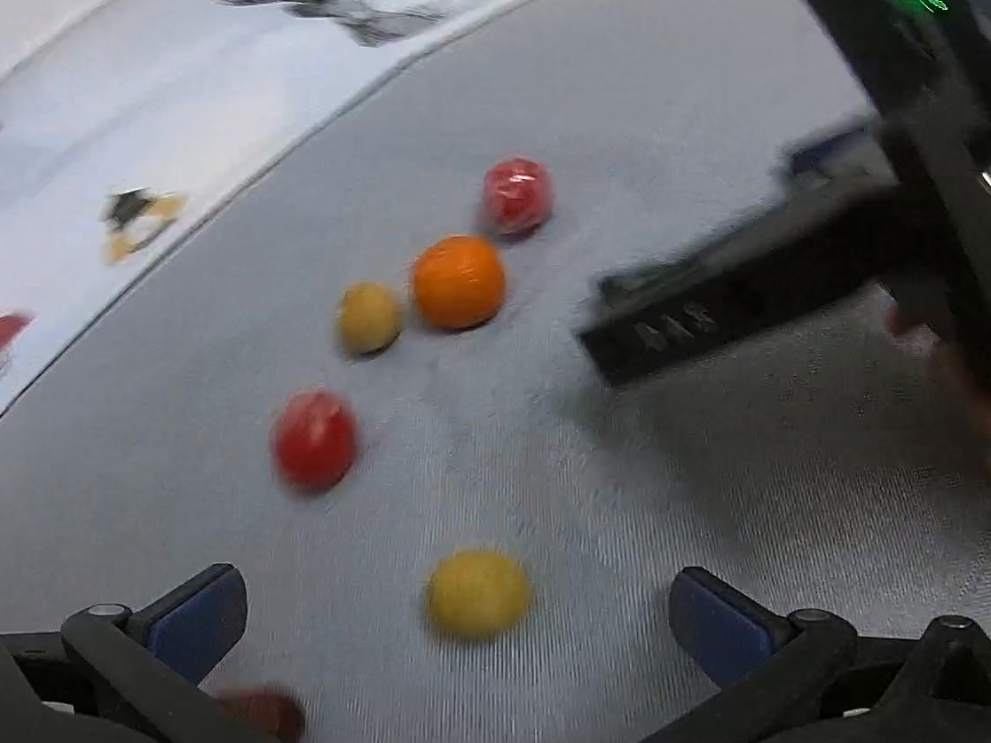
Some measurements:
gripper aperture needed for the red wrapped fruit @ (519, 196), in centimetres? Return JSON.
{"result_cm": 2.9}
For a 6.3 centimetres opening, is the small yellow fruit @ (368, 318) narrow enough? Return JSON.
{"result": true}
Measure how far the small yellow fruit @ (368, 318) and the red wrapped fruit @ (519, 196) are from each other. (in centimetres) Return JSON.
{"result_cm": 7.8}
